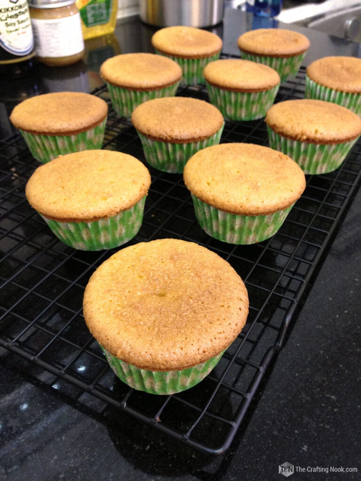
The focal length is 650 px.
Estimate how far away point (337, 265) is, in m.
0.377
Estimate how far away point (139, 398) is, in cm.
30.7
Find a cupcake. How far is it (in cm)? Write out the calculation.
Location: (164, 314)
Endpoints: (92, 332), (246, 290)
Span in pixels = √((246 - 92)² + (332 - 290)²) = 160 px
Real span ≈ 7.5 cm
Depth = focal length × real span / span in pixels = 650 × 7.5 / 160 = 30.5 cm
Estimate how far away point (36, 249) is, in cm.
38.1
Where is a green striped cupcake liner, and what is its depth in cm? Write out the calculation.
Location: (160, 376)
Endpoints: (115, 373), (205, 376)
Span in pixels = √((205 - 115)² + (376 - 373)²) = 90 px
Real span ≈ 4.2 cm
Depth = focal length × real span / span in pixels = 650 × 4.2 / 90 = 30.3 cm
